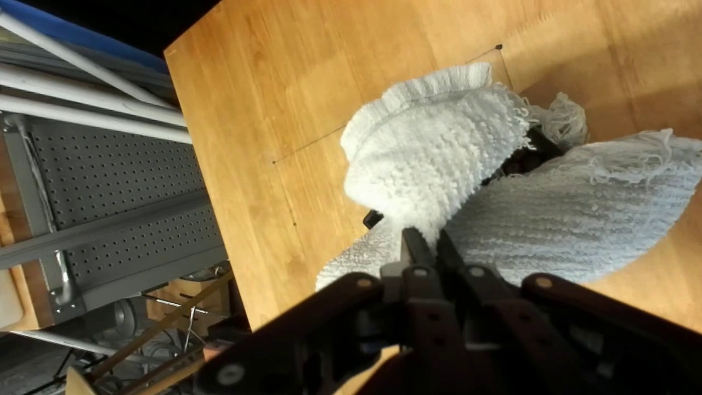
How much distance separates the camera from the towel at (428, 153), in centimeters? 18 cm.
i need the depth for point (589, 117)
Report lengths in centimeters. 34 cm.
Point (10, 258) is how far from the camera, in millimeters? 807 mm.
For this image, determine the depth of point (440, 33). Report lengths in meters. 0.40 m.
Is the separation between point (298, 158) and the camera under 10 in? No.
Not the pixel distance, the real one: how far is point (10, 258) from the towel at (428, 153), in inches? 38 in.
